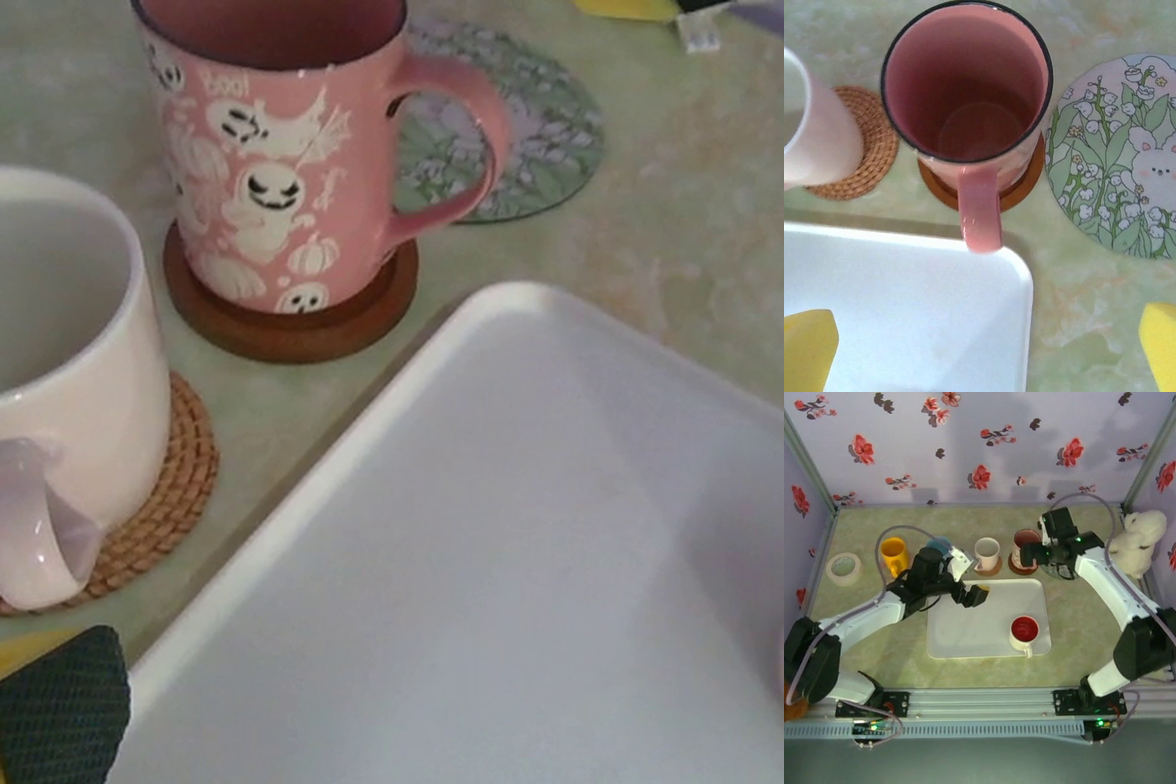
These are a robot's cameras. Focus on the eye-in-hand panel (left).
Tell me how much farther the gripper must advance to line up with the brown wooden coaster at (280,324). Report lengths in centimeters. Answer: Around 21.7 cm forward.
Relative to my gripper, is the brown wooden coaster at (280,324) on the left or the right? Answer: It's left for the brown wooden coaster at (280,324).
